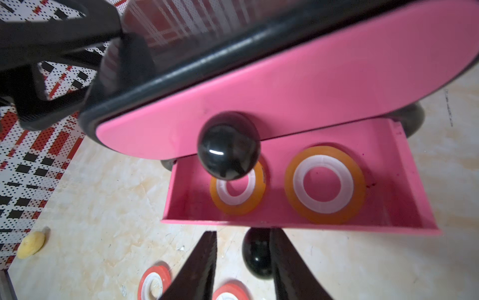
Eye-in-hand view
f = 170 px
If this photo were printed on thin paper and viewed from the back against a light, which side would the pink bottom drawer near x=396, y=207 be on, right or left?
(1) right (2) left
2
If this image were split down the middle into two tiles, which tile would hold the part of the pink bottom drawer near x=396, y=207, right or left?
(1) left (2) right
2
